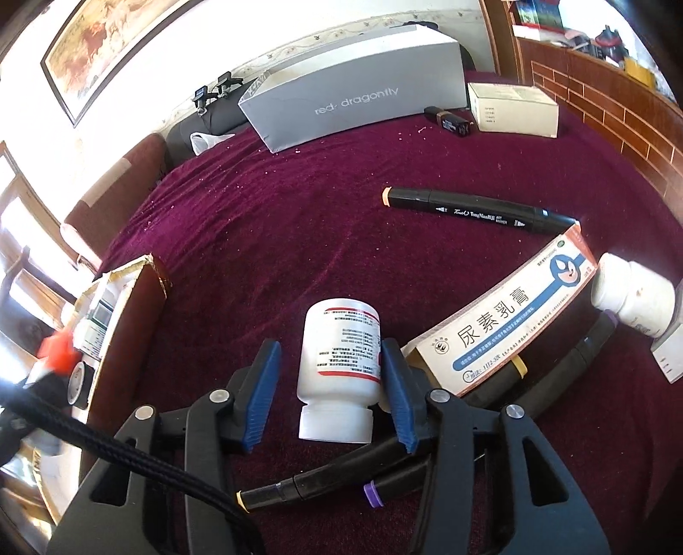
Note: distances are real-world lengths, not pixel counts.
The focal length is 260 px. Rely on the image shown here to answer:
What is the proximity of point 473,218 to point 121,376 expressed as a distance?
286 millimetres

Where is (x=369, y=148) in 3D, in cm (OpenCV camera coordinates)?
(4.4, -14.4, 25.8)

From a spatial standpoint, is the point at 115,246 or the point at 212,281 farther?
the point at 115,246

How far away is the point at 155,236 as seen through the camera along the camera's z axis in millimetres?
345

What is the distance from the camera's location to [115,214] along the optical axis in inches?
41.29

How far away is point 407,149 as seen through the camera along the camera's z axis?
0.765ft

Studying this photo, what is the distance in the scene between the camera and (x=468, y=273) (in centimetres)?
13.2

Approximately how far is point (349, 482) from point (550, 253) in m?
0.142

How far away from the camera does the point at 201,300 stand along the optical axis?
0.202m

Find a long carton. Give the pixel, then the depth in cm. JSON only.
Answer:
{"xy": [508, 325], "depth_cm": 9.2}

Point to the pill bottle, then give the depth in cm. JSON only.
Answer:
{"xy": [340, 367], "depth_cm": 9.5}

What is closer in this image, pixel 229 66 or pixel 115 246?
pixel 115 246

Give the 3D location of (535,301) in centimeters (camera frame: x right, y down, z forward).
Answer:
(9.3, 0.9, 9.1)

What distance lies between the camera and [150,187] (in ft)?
4.162

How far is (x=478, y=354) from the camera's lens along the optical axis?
91mm

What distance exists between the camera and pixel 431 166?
0.665 ft

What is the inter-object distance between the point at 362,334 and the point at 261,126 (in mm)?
316

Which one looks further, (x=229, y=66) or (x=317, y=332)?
(x=229, y=66)

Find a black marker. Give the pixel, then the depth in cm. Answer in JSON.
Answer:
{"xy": [478, 211], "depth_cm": 14.4}

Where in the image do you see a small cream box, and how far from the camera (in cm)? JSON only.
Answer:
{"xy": [512, 109], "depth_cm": 17.6}

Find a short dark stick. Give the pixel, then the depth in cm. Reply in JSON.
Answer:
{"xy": [448, 122], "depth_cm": 22.1}

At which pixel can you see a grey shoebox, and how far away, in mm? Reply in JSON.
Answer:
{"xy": [359, 103], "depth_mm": 267}

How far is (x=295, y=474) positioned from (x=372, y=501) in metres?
0.043
